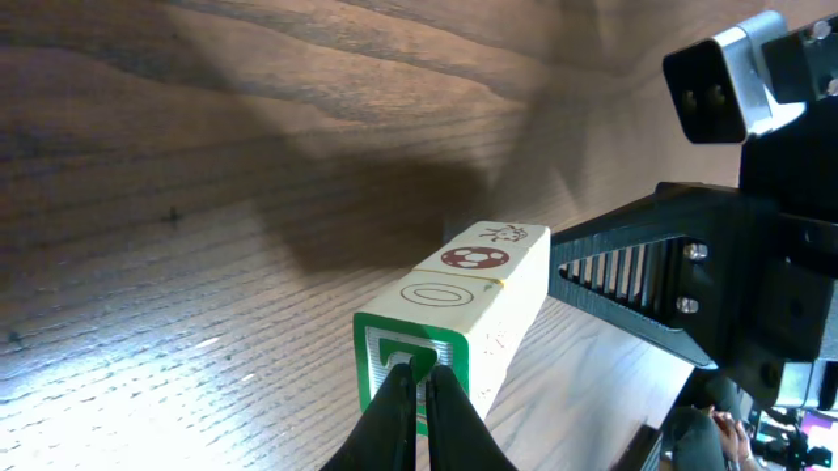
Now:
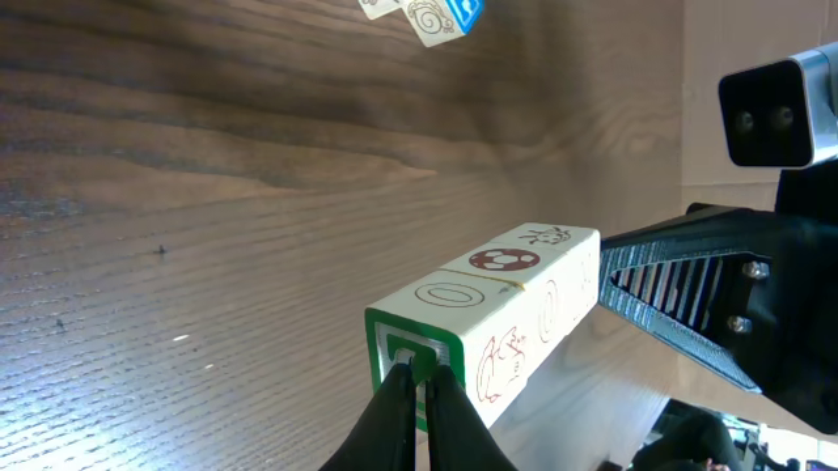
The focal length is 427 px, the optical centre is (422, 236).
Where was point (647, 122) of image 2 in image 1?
hidden
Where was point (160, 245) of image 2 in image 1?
[171, 207]
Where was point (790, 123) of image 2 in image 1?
moved
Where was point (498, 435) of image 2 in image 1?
[558, 413]
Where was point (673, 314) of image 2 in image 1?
moved
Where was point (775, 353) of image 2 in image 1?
moved
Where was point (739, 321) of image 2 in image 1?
moved
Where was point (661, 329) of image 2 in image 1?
moved
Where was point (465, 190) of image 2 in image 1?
[555, 130]
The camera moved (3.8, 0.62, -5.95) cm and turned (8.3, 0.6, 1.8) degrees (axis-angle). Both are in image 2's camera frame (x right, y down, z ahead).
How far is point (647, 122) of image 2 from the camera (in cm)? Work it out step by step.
In image 1: hidden, so can't triangulate
Depth: about 57.5 cm
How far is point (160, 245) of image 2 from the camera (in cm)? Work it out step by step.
In image 1: (171, 207)
Lens distortion: small
Without the rotation = (171, 207) rotated by (-8.3, -0.6, -1.8) degrees = (165, 277)
Shift in y = 277 - 245 = 32 px
Pixels from centre = 277 - 236 = 41 px
Depth = (focal length * move down - pixels from centre * move ahead) / shift = (427 * 0.62 - 41 * (-5.95)) / 32 = (264.74 - (-243.95)) / 32 = 508.69 / 32 = 15.9 cm
